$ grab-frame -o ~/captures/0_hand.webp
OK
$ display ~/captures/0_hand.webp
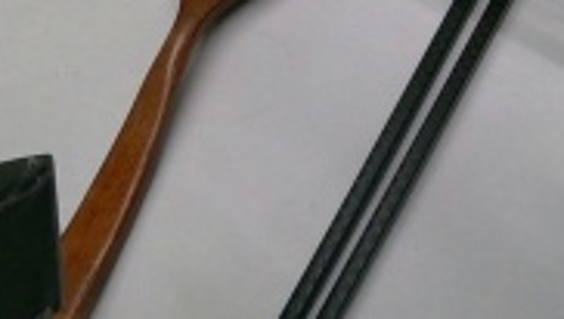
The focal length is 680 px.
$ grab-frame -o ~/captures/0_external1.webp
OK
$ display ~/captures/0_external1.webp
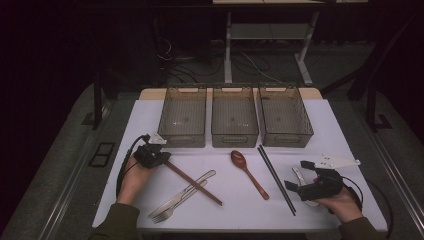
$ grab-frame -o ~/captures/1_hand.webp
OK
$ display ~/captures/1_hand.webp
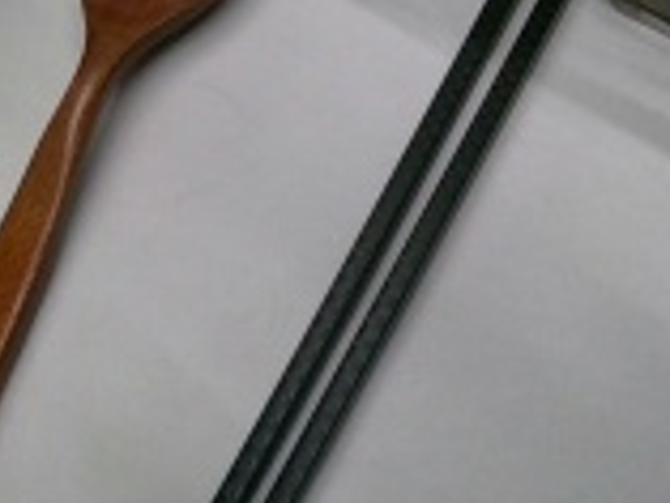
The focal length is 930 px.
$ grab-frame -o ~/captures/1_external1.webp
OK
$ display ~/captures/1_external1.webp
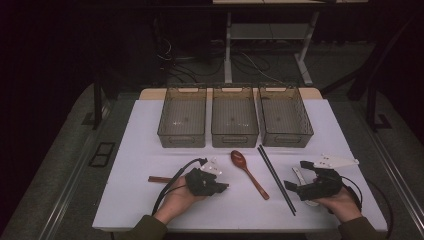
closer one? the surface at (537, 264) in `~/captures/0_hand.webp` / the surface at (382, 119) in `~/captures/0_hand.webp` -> the surface at (537, 264) in `~/captures/0_hand.webp`
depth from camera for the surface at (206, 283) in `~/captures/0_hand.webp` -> around 16.9 centimeters
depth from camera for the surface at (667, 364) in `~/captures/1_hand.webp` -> around 16.4 centimeters
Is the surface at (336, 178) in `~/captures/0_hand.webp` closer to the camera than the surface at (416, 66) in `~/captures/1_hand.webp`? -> yes
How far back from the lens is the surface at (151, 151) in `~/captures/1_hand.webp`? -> around 20.4 centimeters
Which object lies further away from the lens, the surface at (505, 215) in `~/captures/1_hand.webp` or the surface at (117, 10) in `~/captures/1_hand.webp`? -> the surface at (117, 10) in `~/captures/1_hand.webp`
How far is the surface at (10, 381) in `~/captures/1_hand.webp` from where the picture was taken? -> around 17.1 centimeters
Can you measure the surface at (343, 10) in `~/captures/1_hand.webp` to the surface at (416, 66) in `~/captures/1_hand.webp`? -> around 2.8 centimeters
